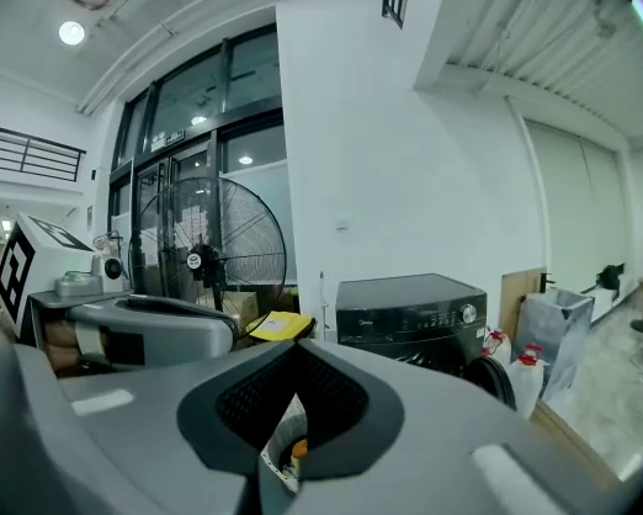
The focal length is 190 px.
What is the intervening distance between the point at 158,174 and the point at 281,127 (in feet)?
6.004

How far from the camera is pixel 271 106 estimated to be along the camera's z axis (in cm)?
156.9

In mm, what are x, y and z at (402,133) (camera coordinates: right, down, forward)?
(660, -963, 1268)

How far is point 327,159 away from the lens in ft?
4.417

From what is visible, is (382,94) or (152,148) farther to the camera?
(152,148)

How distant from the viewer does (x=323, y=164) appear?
1.352 metres

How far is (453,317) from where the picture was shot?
60.6 centimetres

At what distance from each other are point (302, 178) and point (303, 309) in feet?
3.385

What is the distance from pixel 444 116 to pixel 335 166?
3.506ft

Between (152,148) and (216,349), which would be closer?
(216,349)

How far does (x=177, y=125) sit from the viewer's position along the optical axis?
1.869 metres

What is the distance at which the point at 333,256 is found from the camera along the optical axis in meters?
1.405

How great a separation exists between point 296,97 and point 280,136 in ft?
1.659

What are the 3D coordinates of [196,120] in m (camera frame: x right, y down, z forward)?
(-1.650, -1.876, 1.826)

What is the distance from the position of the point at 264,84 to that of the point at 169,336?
2.821 meters

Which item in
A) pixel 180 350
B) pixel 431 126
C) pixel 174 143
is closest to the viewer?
pixel 180 350

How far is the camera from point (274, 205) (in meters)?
1.761

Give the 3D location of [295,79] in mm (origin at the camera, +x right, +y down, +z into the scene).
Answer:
(-197, -1641, 1300)

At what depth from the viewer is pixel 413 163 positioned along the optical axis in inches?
50.55

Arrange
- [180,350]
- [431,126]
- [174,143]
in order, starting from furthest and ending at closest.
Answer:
1. [174,143]
2. [431,126]
3. [180,350]

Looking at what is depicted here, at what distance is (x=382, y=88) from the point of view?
1.238 metres

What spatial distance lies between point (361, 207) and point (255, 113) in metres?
1.536

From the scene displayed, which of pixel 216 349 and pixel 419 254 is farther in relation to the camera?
pixel 419 254
